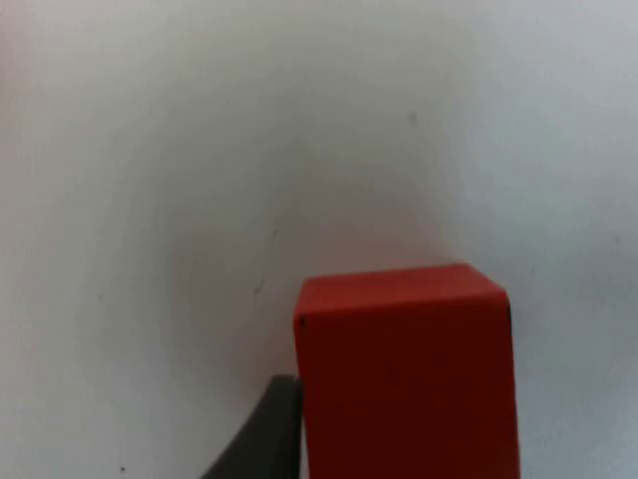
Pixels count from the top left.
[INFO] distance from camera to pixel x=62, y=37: 18.3 centimeters
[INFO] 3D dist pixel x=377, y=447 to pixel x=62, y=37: 14.7 centimeters
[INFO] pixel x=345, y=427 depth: 13.9 centimeters
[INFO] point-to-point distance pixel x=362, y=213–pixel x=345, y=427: 7.0 centimeters
